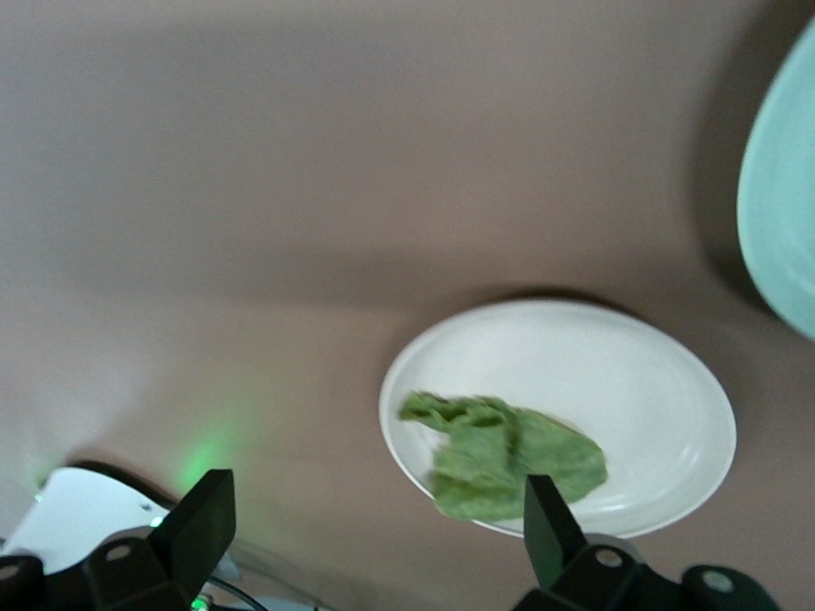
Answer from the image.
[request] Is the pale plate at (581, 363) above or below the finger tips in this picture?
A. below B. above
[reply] B
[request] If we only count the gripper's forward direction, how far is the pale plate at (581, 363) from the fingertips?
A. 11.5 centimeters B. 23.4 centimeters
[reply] A
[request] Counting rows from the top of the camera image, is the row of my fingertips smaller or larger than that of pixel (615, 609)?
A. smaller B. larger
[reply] A
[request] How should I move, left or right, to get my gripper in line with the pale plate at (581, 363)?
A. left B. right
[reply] B
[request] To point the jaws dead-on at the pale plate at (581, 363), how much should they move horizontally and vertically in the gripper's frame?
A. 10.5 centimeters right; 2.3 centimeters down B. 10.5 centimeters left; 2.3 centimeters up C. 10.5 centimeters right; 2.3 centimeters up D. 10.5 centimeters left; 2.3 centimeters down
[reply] C
